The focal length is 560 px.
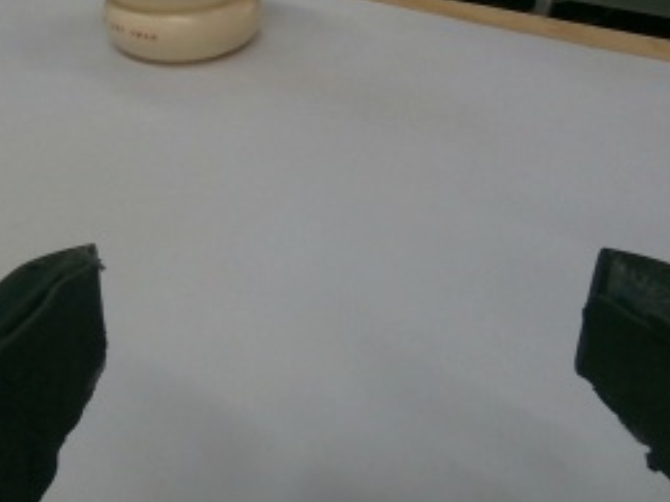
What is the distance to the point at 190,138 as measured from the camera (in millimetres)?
281

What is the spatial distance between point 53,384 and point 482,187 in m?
0.22

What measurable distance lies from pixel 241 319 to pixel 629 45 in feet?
1.35

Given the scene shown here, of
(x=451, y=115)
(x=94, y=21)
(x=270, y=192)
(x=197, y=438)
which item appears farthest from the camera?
(x=94, y=21)

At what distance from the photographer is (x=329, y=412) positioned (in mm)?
171

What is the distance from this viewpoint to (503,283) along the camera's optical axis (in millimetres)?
216

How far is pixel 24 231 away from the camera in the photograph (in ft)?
0.73

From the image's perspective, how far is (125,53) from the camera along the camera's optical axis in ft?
1.16

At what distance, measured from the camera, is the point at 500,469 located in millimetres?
162

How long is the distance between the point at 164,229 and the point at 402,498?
0.455 ft

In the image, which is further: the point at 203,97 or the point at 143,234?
the point at 203,97

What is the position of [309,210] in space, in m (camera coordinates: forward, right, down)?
(0.242, -0.012, -0.017)

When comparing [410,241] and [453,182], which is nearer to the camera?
[410,241]

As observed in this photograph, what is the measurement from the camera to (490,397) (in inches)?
7.05

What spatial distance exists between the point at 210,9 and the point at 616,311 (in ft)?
1.01

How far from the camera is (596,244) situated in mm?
235

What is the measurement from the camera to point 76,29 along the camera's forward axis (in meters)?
0.38

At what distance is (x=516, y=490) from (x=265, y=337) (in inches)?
3.43

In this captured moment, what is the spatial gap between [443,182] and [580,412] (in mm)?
119

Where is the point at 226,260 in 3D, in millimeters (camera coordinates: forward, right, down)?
(217, -43, 3)

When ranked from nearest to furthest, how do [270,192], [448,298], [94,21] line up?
[448,298] → [270,192] → [94,21]

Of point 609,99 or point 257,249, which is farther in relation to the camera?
point 609,99

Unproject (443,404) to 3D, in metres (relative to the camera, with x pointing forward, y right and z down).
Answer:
(0.176, 0.033, 0.047)
